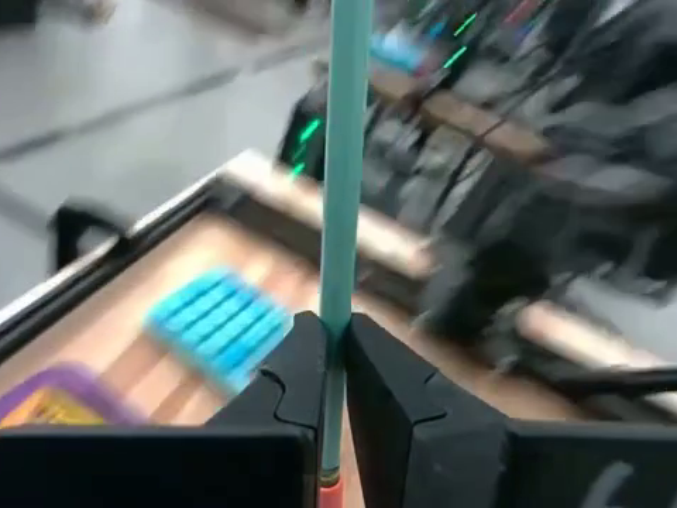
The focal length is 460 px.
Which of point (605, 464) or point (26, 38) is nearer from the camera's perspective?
point (605, 464)

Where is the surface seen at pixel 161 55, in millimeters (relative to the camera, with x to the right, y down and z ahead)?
(-1387, -1551, 3455)

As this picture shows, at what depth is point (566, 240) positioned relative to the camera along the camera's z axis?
0.473 metres

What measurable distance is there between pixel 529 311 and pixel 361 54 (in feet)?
1.859

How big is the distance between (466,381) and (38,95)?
2.857 metres

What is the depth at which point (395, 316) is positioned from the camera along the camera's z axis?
0.571 m

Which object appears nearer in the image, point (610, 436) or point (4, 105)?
point (610, 436)

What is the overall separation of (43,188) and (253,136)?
1365 millimetres

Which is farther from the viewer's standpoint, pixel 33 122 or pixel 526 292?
pixel 33 122

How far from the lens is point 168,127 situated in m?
2.663

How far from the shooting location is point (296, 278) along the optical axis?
56.2 centimetres

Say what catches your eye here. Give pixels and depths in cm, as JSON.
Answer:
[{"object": "green pencil", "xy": [340, 168], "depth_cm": 8.8}]

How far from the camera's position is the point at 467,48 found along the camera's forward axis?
1560 millimetres

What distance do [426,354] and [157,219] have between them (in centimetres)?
35.4

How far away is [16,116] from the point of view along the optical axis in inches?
87.12

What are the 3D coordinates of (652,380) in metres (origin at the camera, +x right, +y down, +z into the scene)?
(0.330, 0.134, 0.509)

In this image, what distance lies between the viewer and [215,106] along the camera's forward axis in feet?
10.120

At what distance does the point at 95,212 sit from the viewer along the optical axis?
453 millimetres
